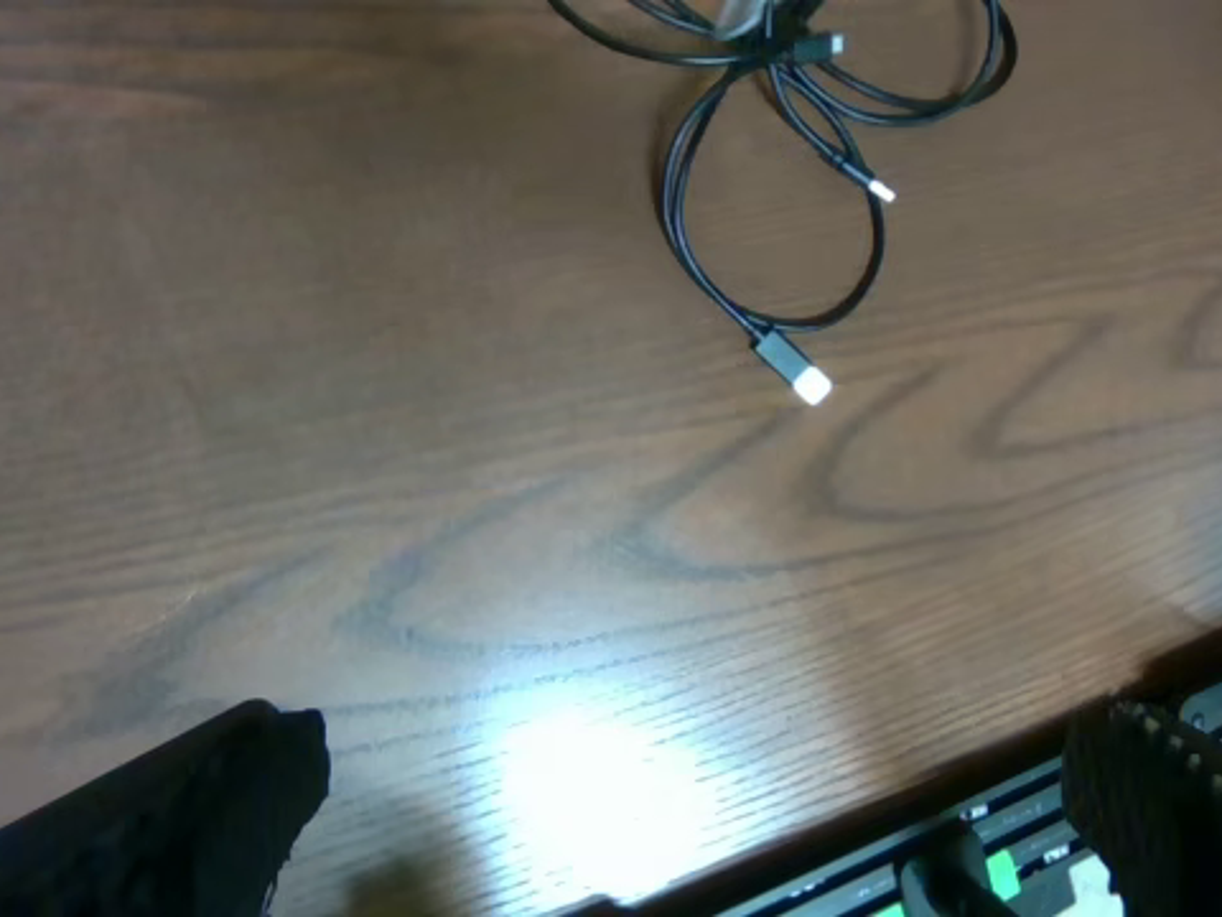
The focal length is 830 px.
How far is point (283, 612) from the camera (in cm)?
33.4
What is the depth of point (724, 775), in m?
0.389
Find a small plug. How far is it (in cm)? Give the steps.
Position in the image: (777, 352)
Edge pixels: (762, 337), (825, 396)
Size in pixels = sqrt((825 - 762)^2 + (396 - 337)^2) = 86 px
Real size ≈ 4.2 cm
Distance from the camera = focal length * real size / size in pixels = 830 * 4.2 / 86 = 40.5 cm
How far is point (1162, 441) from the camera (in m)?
0.461
